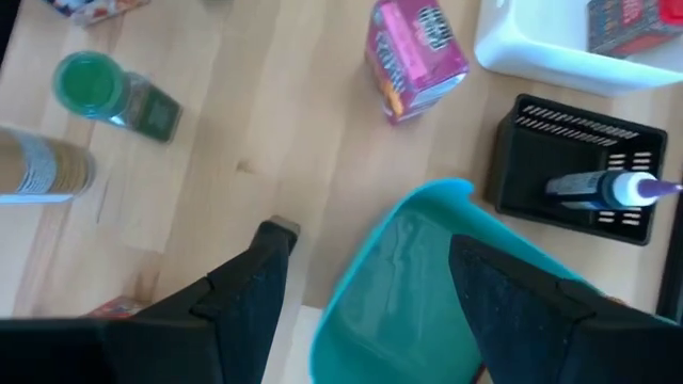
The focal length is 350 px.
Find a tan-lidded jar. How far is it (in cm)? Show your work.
Position in the image: (46, 165)
Opposite edges: (47, 139), (47, 202)
Span in pixels = 202 - 139 = 63 px
Physical span: about 5.2 cm
Distance from the camera = focal length * physical span / span in pixels = 350 * 5.2 / 63 = 28.9 cm
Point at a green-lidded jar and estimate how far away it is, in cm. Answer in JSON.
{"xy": [105, 94], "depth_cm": 23.1}
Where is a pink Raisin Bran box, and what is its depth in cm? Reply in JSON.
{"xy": [413, 53], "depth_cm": 23.3}
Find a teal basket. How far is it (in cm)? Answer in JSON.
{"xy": [395, 337], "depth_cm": 34.6}
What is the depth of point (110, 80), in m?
0.231
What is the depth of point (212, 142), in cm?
34.0
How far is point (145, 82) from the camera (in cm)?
26.1
